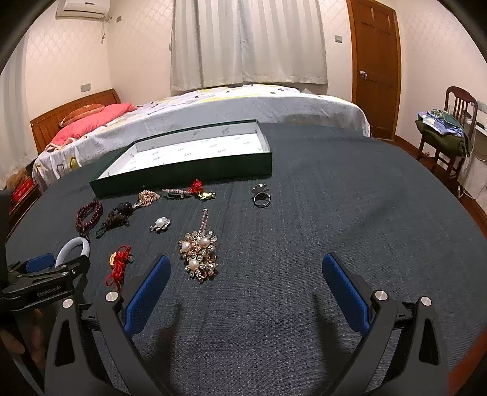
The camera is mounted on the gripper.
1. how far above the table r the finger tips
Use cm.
About 2.6 centimetres.
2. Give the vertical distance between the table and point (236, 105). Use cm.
About 4.4 centimetres.
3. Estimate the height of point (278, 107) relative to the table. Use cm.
About 3.0 centimetres.
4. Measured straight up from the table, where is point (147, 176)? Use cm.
About 2.3 centimetres.
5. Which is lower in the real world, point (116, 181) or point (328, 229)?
Point (328, 229).
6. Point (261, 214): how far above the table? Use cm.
About 0.0 centimetres.
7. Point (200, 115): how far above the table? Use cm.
About 2.6 centimetres.
